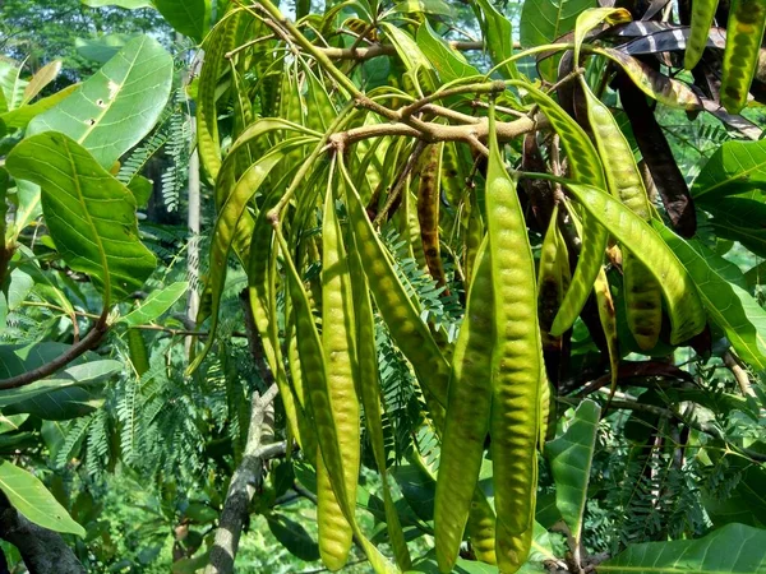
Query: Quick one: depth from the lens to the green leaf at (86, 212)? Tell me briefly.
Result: About 73.4 cm from the camera.
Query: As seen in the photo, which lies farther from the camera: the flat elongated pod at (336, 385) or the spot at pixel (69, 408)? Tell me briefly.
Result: The more distant is the spot at pixel (69, 408).
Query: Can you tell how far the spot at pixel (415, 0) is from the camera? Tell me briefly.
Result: That's 92.4 cm.
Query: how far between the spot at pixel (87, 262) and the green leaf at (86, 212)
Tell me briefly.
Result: It's about 5.1 cm.
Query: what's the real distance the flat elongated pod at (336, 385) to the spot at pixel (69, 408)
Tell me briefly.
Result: Estimated: 34.7 cm.
